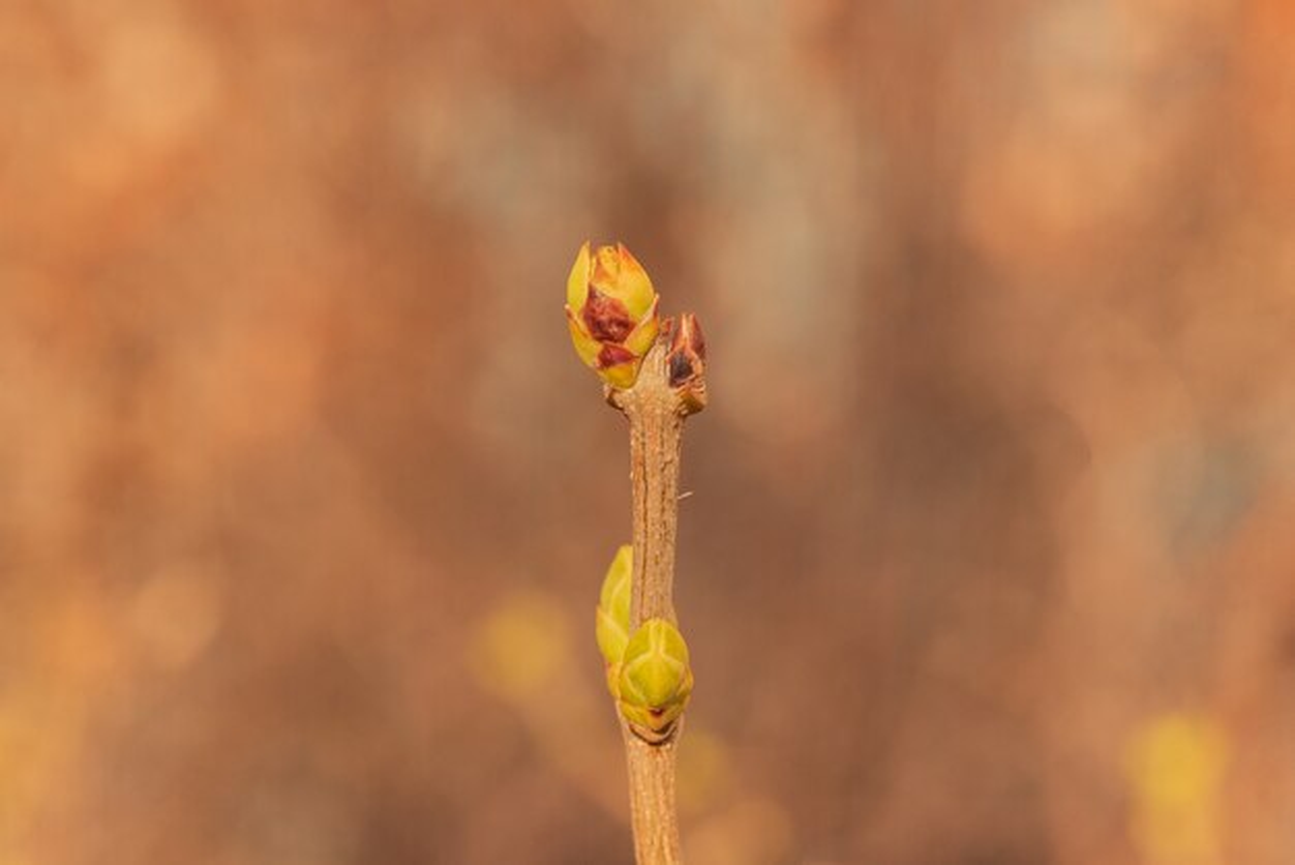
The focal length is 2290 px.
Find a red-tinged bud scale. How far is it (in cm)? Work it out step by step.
Position in the image: (611, 313)
Opposite edges: (603, 247), (621, 388)
Size in the image = √((621 - 603)² + (388 - 247)²) = 142 px
True size ≈ 1.1 cm
Distance = focal length × true size / size in the image = 2290 × 1.1 / 142 = 17.7 cm
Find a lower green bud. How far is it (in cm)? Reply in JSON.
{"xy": [654, 679], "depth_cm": 17.8}
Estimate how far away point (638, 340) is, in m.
0.177
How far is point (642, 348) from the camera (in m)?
0.177
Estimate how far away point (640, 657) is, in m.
0.179
